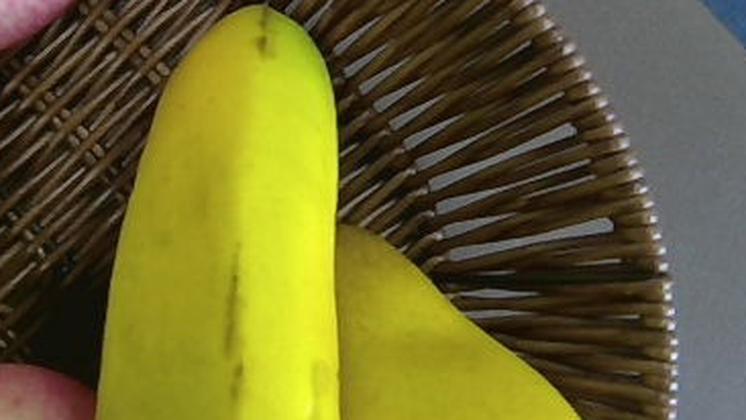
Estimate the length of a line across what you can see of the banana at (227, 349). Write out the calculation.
Real span ~ 4.0 cm
Opposite edges: (103, 359), (335, 342)
Apparent span = sqrt((335 - 103)**2 + (359 - 342)**2) = 233 px
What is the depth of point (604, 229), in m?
0.207
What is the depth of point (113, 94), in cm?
23.0
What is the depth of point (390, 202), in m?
0.235
